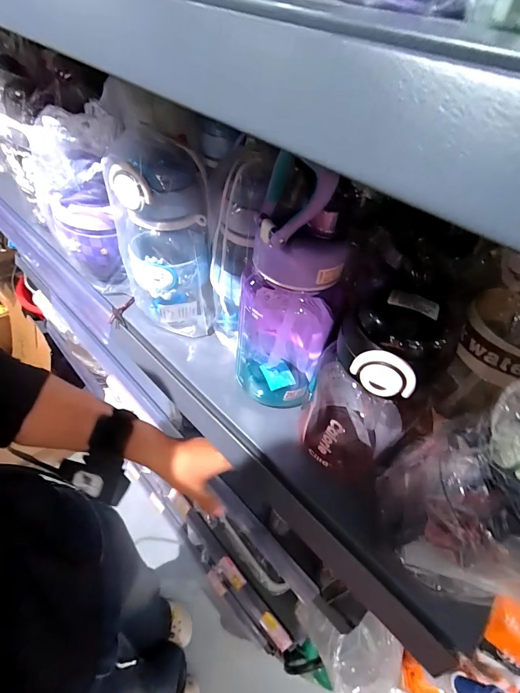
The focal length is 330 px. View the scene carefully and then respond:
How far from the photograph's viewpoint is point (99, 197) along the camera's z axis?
372 mm

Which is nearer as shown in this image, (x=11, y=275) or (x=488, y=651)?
(x=488, y=651)

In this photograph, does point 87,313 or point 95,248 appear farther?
point 87,313

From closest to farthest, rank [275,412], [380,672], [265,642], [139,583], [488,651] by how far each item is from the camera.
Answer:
[275,412], [380,672], [139,583], [488,651], [265,642]

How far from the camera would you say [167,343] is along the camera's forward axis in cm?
40.3

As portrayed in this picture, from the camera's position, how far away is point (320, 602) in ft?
1.635

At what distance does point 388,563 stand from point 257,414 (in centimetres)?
17.0

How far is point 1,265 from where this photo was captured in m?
1.240

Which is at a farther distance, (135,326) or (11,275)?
(11,275)

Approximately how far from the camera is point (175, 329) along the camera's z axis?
0.412 m

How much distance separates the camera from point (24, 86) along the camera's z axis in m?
0.396

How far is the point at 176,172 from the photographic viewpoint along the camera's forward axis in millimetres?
301

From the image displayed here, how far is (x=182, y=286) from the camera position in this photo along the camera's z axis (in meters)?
0.373

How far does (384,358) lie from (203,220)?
0.239 metres

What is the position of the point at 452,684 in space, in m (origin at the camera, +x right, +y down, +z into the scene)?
(0.352, 0.620, 0.605)

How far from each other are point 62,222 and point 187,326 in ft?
0.626

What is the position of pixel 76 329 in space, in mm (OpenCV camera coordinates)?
(-435, -42, 784)

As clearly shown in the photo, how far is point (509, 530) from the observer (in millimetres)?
204

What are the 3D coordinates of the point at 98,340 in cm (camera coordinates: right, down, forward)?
(-37.0, -1.4, 75.8)

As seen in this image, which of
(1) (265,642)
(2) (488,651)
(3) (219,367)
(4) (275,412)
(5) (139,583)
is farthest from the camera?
(1) (265,642)

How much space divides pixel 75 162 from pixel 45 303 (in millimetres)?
914

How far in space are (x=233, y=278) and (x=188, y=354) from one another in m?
0.112

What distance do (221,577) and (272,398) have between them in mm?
815
